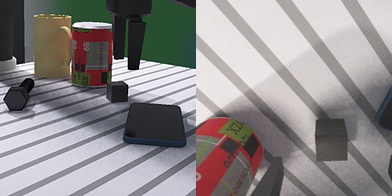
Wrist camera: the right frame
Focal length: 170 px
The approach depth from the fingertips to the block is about 3.1cm.
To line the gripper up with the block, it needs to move 0.1cm left.
